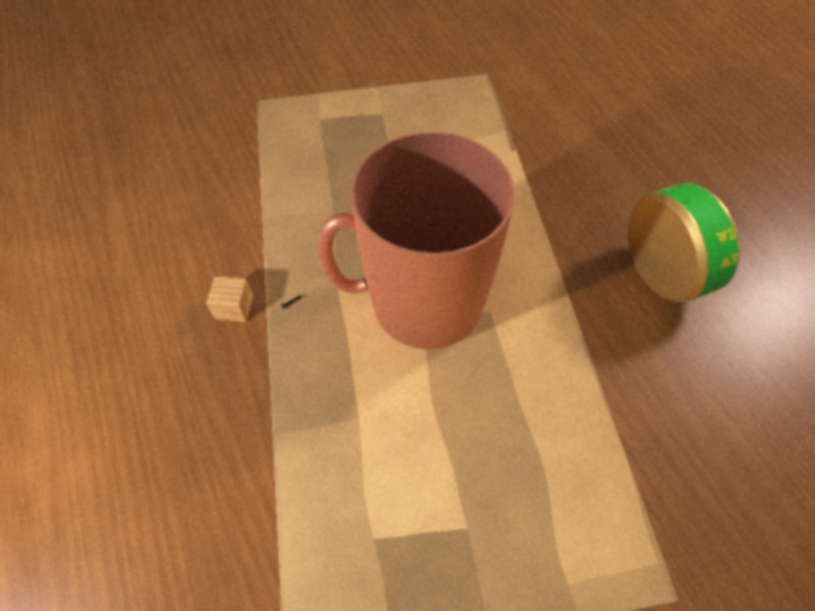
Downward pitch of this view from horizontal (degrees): 59
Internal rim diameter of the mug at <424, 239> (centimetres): 9.6
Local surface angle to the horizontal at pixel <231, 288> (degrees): 0
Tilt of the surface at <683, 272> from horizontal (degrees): 90
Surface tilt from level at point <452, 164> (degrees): 89
